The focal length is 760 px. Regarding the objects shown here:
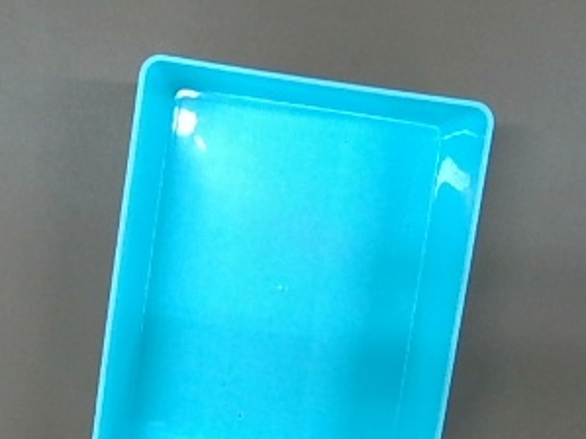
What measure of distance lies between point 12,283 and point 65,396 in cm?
10.3

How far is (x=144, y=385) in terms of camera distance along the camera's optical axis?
623 millimetres

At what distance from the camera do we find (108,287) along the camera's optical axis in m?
0.618

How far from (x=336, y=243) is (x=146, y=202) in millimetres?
158

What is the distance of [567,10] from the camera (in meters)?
0.621

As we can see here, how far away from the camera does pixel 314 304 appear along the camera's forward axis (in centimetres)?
62.6

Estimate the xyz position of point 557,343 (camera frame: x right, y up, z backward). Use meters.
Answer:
(0.222, -0.105, -0.637)

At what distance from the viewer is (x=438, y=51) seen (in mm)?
619

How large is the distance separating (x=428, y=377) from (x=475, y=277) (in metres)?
0.103

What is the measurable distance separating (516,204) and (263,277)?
0.217m

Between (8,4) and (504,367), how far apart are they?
1.641ft

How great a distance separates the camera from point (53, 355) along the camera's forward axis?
619 millimetres

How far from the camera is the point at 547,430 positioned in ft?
2.104

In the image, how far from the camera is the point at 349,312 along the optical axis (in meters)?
0.627

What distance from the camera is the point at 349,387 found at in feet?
2.071

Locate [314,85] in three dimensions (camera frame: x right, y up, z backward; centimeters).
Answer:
(1.5, 9.2, -52.5)

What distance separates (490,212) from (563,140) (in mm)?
84

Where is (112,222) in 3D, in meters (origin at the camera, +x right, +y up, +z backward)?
(-0.146, -0.003, -0.615)
